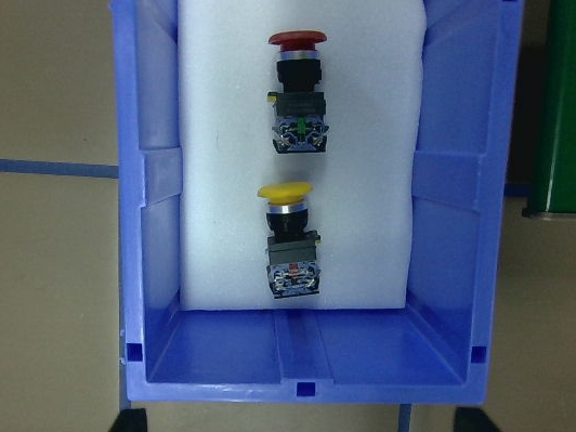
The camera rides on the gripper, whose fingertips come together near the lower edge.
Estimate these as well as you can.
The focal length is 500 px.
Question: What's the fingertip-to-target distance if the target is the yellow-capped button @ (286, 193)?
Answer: Roughly 20.0 cm.

